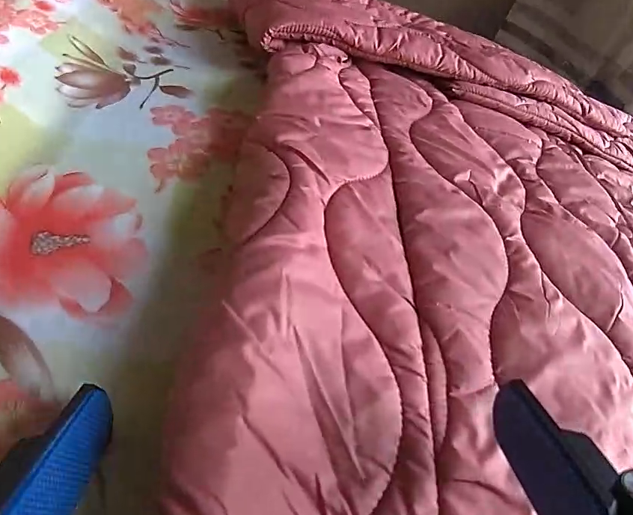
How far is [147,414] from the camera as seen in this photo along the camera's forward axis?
120mm

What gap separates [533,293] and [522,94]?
244 mm

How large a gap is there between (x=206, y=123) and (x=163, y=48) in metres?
0.109

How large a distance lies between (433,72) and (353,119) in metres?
0.129

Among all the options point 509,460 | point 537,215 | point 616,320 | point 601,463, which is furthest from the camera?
point 537,215

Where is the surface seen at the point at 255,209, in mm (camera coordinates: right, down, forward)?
(-22, -17, 165)

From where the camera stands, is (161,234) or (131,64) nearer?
(161,234)

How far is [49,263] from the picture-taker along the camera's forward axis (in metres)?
0.140

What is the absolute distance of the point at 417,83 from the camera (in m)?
0.320

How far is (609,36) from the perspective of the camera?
2.433ft

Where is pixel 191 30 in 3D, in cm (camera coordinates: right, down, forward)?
(-10.0, -18.5, 33.2)

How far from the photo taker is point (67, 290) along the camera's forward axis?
13.6 cm

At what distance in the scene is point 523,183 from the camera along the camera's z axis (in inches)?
10.20

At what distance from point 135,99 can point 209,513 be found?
21.7 cm

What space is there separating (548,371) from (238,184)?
14.1 cm

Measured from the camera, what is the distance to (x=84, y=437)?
92 mm

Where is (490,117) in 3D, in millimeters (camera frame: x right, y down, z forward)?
(127, -102, 309)

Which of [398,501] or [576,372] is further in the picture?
[576,372]

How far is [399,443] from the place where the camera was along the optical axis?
117mm

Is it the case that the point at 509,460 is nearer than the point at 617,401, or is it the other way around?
the point at 509,460

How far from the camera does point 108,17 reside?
10.90 inches

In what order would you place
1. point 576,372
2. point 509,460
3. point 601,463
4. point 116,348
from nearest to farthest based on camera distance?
point 601,463
point 509,460
point 116,348
point 576,372

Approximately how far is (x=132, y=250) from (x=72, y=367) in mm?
51
